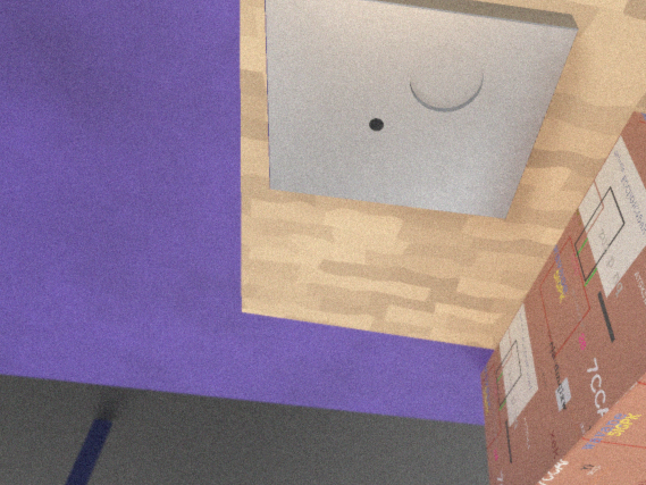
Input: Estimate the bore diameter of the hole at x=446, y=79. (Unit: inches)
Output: 1
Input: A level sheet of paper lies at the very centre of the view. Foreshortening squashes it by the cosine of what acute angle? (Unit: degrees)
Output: 45
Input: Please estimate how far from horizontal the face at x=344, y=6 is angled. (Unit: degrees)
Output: 0
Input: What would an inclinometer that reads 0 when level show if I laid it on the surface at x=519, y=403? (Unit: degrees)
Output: 90
